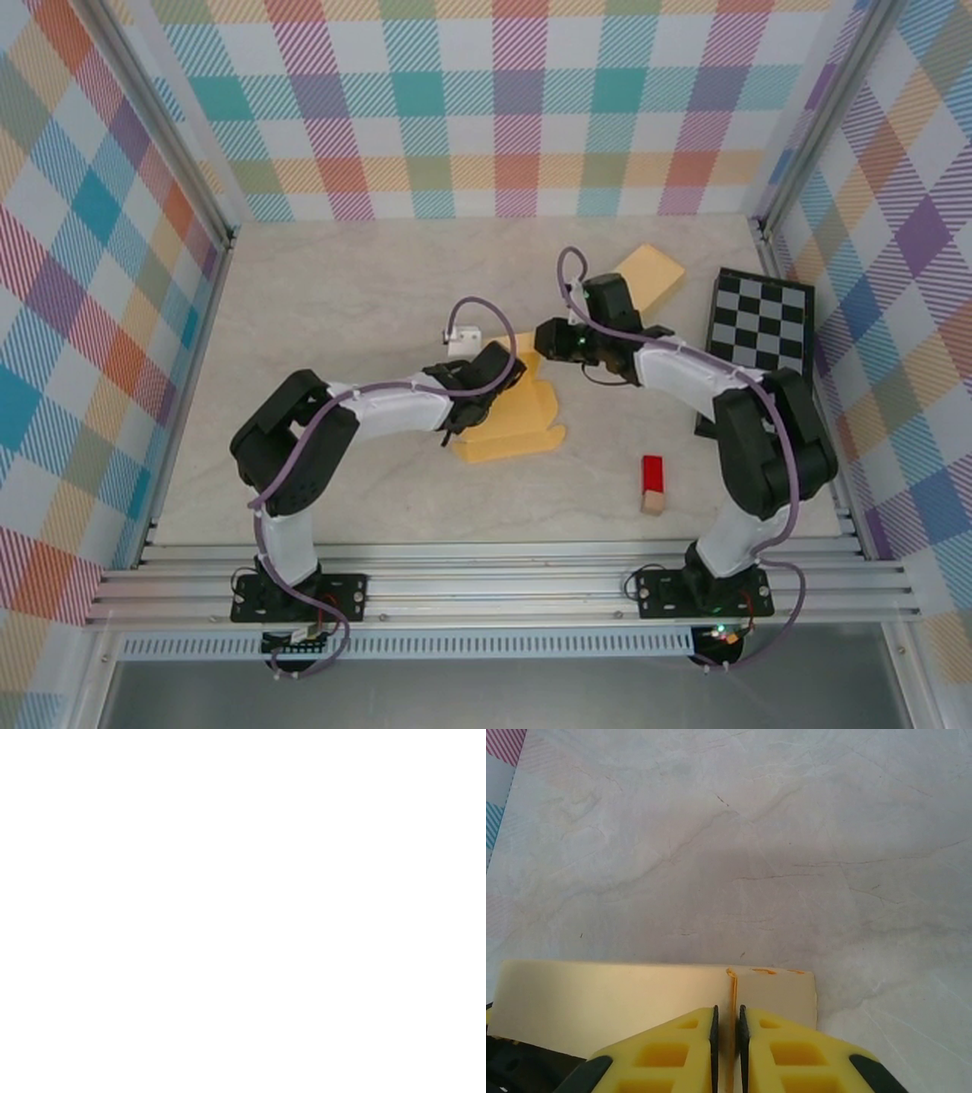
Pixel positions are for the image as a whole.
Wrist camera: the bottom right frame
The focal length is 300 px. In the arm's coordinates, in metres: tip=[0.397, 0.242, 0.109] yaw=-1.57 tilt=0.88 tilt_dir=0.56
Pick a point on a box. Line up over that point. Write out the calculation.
Box: pixel (601, 1003)
Spot straight below the gripper: (737, 1022)
Gap right in the image ≈ -0.065 m
Gap up in the image ≈ 0.005 m
Image right, in the arm's axes = (cos(yaw), sin(yaw)) = (cos(-1.57), sin(-1.57)) = (0.001, -1.000)
Image up, in the arm's axes = (-sin(yaw), cos(yaw)) = (1.000, 0.001)
Move = gap right * image right + gap up * image up = -0.065 * (0.001, -1.000) + 0.005 * (1.000, 0.001) = (0.005, 0.065) m
New position = tip + move = (0.397, 0.242) + (0.005, 0.065) = (0.402, 0.307) m
Distance to move = sqrt(0.005^2 + 0.065^2) = 0.065 m
Lined up before moving (within 0.02 m)? 0.065 >= 0.02, so no
